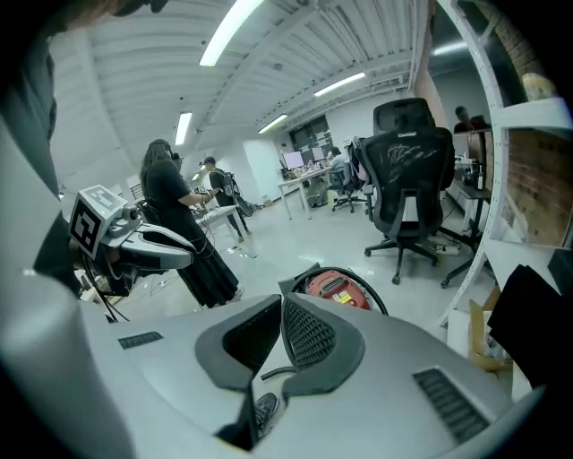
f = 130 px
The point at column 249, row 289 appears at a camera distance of 52.4 inches.
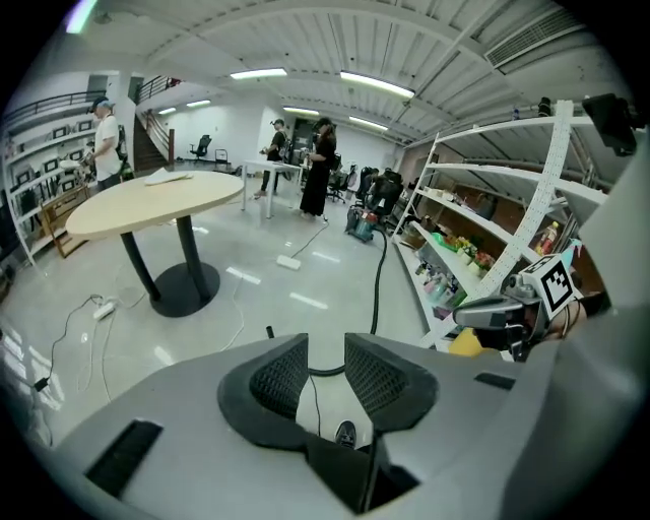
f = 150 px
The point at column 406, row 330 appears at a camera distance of 47.0 inches.
